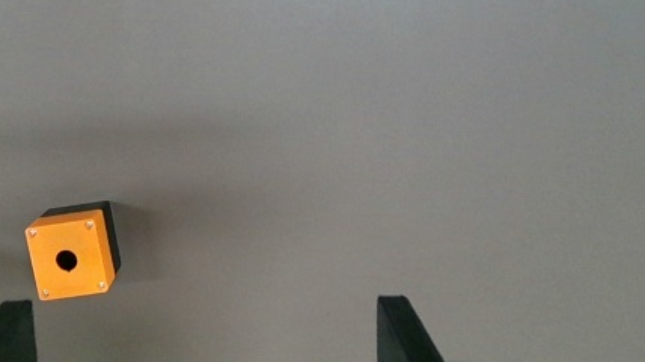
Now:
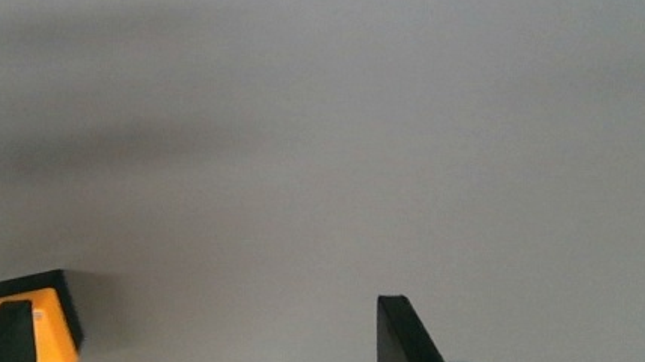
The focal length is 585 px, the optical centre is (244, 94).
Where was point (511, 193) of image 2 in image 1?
[496, 163]
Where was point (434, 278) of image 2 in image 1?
[427, 236]
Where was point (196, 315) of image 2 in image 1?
[218, 253]
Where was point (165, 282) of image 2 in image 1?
[193, 220]
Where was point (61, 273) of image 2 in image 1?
[108, 204]
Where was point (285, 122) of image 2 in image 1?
[304, 86]
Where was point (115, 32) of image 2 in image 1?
[172, 2]
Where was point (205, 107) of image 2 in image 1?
[239, 68]
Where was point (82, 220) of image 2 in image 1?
[130, 158]
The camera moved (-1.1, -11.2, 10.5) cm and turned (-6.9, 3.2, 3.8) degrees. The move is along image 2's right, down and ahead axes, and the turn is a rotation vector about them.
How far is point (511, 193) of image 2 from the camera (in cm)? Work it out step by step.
Same point in image 1: (496, 163)
Lens distortion: small
Corrected for the turn = (496, 163) rotated by (6.9, -3.2, -3.8) degrees = (459, 76)
Shift in y = 76 - 193 = -117 px
Pixels from centre = 76 - 94 = -18 px
Depth = (focal length · move down - pixels from centre · move ahead) / shift = (585 · (-11.2) - (-18) · 10.5) / (-117) = (-6552 - (-189)) / (-117) = -6363 / (-117) = 54.4 cm
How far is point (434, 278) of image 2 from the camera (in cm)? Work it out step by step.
Same point in image 1: (427, 236)
Lens distortion: small
Corrected for the turn = (427, 236) rotated by (6.9, -3.2, -3.8) degrees = (395, 151)
Shift in y = 151 - 278 = -127 px
Pixels from centre = 151 - 94 = 57 px
Depth = (focal length · move down - pixels from centre · move ahead) / shift = (585 · (-11.2) - 57 · 10.5) / (-127) = (-6552 - 598.5) / (-127) = -7150.5 / (-127) = 56.3 cm
